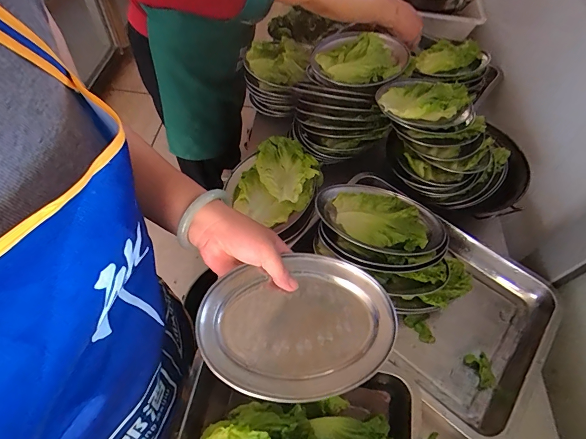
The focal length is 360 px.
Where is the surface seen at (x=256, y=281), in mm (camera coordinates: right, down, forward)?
(-41, 70, 404)

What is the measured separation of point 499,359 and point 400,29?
656mm

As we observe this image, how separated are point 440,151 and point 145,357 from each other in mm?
547

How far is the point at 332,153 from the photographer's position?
66.8 cm

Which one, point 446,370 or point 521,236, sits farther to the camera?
point 521,236

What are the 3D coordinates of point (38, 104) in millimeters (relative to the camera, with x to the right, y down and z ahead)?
(-146, -66, 206)

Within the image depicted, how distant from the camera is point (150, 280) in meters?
0.330

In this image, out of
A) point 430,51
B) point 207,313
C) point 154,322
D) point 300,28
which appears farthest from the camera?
point 300,28

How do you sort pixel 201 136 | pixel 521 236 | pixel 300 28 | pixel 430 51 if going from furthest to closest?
1. pixel 201 136
2. pixel 300 28
3. pixel 430 51
4. pixel 521 236

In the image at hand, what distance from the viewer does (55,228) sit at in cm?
18.5

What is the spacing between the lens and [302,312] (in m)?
0.408

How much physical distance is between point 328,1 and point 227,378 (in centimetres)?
67.6

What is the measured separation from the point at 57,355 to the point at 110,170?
11.0cm

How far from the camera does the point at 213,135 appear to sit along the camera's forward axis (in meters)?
1.075

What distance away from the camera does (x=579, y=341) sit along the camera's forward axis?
0.533 m

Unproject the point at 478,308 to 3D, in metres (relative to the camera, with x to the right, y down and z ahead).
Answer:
(0.301, 0.145, 0.583)

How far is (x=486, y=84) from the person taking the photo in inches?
32.24

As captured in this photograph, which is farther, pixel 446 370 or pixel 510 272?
pixel 510 272

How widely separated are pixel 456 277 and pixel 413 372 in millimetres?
163

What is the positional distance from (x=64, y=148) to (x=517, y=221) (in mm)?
738

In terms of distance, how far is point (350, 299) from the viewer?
1.376 ft

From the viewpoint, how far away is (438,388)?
508mm

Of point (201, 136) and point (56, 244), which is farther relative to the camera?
point (201, 136)
